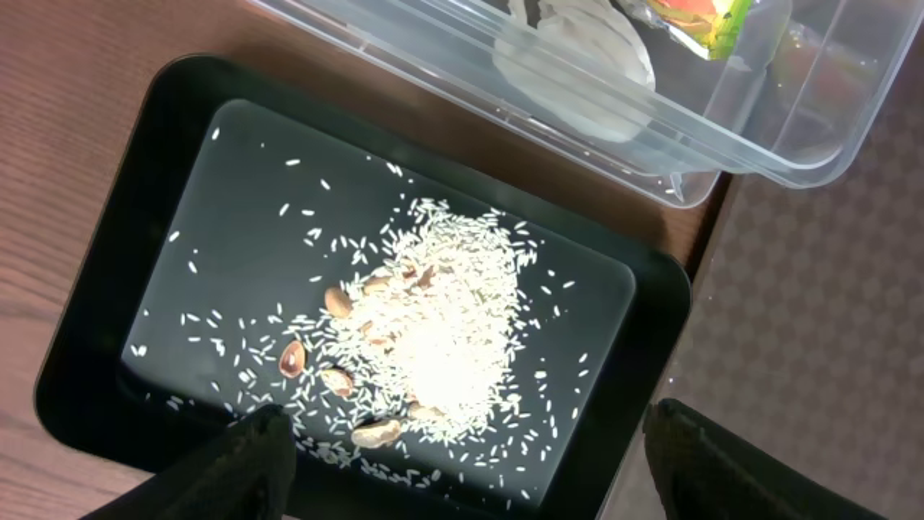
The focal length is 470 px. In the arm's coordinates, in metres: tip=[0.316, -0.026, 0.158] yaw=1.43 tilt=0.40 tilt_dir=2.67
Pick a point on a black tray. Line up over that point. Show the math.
Black tray: pixel (104, 389)
Where the gripper would land: (422, 300)
Gap right in the image ≈ -0.163 m
Gap up in the image ≈ -0.044 m
Image right, in the arm's axes = (cos(yaw), sin(yaw)) = (cos(1.43), sin(1.43)) = (0.140, 0.990)
Image up, in the arm's axes = (-sin(yaw), cos(yaw)) = (-0.990, 0.140)
Move = gap right × image right + gap up × image up = -0.163 × (0.140, 0.990) + (-0.044) × (-0.990, 0.140) = (0.021, -0.168) m
Goal = tip + move = (0.316, -0.026) + (0.021, -0.168) = (0.337, -0.194) m
Distance to move = √(0.021² + (-0.168)²) = 0.169 m
Lined up before the move (within 0.02 m)? 0.169 ≥ 0.02, so no
